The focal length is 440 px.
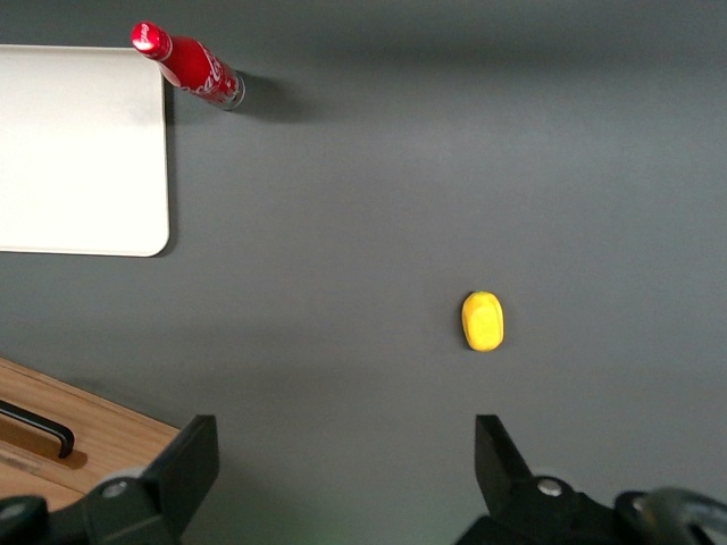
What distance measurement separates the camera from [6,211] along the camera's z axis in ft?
1.951

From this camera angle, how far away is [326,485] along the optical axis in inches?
25.19

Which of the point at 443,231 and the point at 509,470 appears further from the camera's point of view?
the point at 443,231

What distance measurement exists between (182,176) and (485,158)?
399 mm

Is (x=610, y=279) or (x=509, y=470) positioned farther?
(x=610, y=279)

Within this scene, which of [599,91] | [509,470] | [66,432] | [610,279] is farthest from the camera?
[610,279]

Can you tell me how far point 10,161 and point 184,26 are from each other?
0.982 feet

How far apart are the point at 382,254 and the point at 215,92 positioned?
27.9cm

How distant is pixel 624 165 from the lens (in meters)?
0.558

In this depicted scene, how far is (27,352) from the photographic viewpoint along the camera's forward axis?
2.046ft

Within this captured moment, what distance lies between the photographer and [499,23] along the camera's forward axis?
0.537 metres

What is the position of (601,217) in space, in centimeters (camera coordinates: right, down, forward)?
(30.4, -7.3, 56.8)

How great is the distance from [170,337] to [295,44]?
16.84 inches

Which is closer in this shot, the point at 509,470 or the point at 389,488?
the point at 509,470

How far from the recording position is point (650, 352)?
23.38 inches

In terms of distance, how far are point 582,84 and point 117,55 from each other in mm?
593

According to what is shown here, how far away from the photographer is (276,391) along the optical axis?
62.0cm

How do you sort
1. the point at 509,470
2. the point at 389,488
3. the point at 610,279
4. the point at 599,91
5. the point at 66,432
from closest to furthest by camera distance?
the point at 509,470 < the point at 66,432 < the point at 599,91 < the point at 610,279 < the point at 389,488

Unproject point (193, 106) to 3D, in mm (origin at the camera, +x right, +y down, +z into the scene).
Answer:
(-227, -217, 565)

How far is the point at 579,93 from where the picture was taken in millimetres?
546

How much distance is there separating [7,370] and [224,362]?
30.1 cm

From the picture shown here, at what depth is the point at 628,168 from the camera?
1.832ft

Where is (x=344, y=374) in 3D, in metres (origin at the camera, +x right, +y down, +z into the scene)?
(-0.034, 0.142, 0.613)
